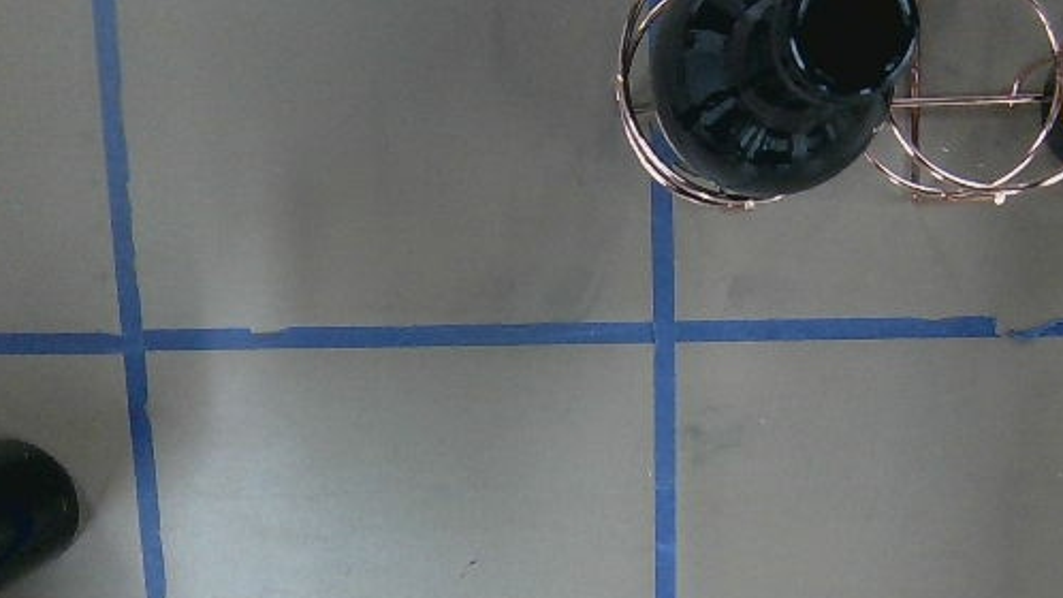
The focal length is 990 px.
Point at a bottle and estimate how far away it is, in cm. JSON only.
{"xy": [782, 43], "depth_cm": 20.0}
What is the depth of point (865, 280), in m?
0.454
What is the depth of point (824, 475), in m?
0.468
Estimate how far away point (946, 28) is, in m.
0.436
